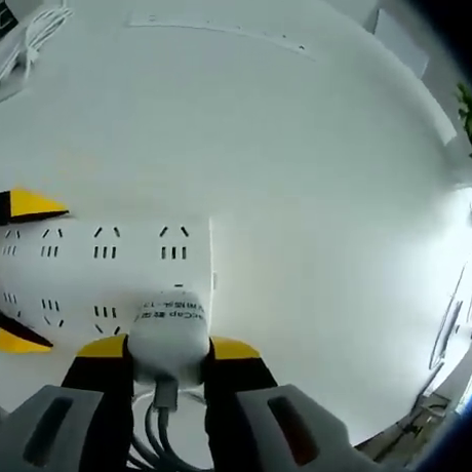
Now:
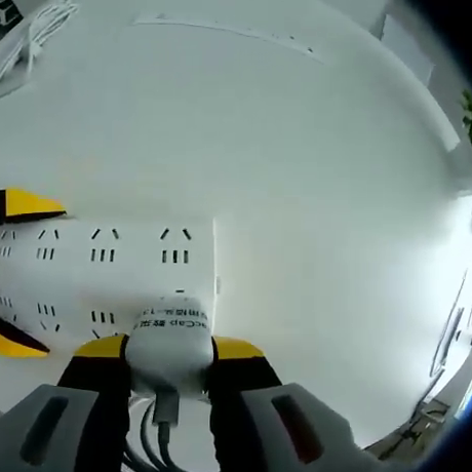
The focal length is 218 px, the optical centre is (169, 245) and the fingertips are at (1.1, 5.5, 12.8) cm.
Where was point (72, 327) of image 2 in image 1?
[75, 322]
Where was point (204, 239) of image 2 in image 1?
[201, 236]
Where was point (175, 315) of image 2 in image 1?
[174, 307]
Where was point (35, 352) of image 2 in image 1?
[39, 347]
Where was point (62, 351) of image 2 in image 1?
[65, 345]
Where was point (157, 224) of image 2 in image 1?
[156, 222]
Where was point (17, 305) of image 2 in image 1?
[22, 301]
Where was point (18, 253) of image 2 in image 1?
[23, 252]
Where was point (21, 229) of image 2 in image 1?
[24, 228]
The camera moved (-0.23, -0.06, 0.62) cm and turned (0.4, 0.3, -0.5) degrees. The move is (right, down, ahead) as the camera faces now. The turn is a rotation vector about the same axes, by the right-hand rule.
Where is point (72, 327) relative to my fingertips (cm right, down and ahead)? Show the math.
In image 1: (75, 322)
Lens distortion: too large to triangulate
Depth by eye: about 13.4 cm
Right of the camera: about -6.8 cm
Down from the camera: about 5.8 cm
From the fingertips = (right, down, depth) - fingertips = (-6.8, 5.8, 13.4) - (1.1, 5.5, 12.8) = (-7.9, 0.3, 0.6) cm
If I closed now, would that point be between the fingertips? no
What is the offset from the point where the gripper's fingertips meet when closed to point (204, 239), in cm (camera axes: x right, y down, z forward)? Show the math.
In image 1: (201, 236)
Lens distortion: small
Without the rotation = (201, 236) rotated by (-0.4, -0.3, 0.5) degrees = (200, 238)
Disparity in x = 200 - 204 = -4 px, too small to triangulate
Depth by eye: about 13.4 cm
Right of the camera = (x - centre x) * depth / focal length = (204 - 169) * 13.4 / 218 = 2.2 cm
Down from the camera = (y - centre y) * depth / focal length = (239 - 245) * 13.4 / 218 = -0.4 cm
From the fingertips = (right, down, depth) - fingertips = (2.2, -0.4, 13.4) - (1.1, 5.5, 12.8) = (1.1, -5.9, 0.6) cm
If I closed now, would that point be between the fingertips? no
